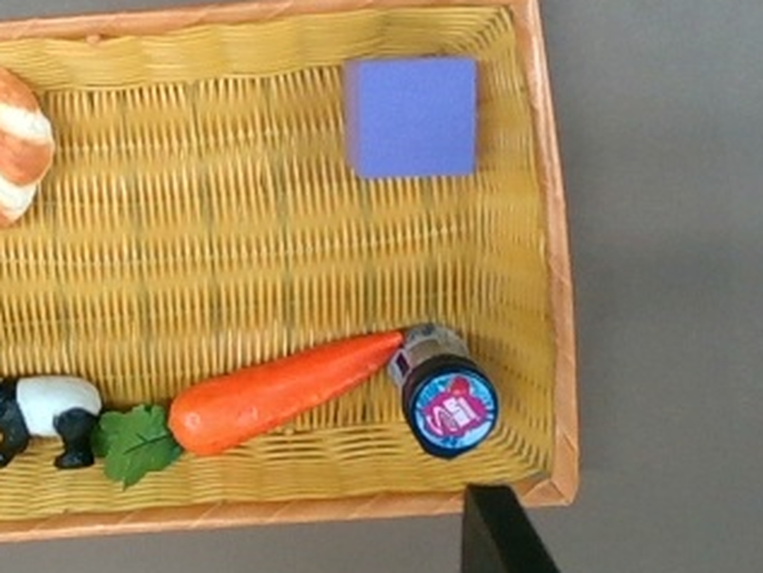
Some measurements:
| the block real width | 0.066 meters. |
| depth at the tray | 0.554 meters. |
